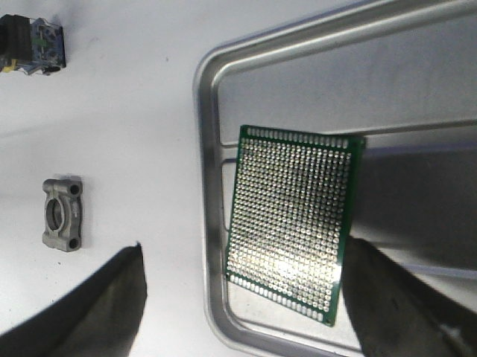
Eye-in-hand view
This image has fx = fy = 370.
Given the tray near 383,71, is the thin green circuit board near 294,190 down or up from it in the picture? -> down
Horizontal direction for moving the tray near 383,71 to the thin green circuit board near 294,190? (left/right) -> left
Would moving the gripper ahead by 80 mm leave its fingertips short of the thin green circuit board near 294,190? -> No
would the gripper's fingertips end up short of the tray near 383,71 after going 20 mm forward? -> Yes
